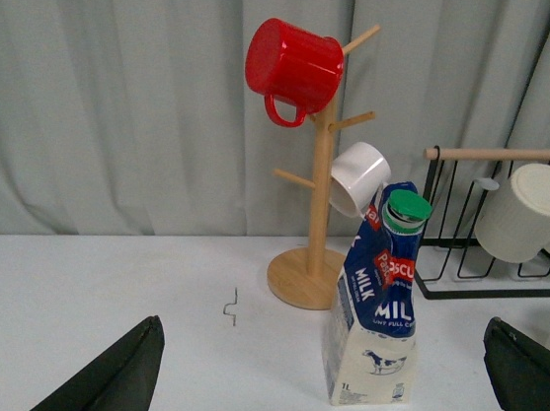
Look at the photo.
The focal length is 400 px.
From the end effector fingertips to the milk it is 21 cm.
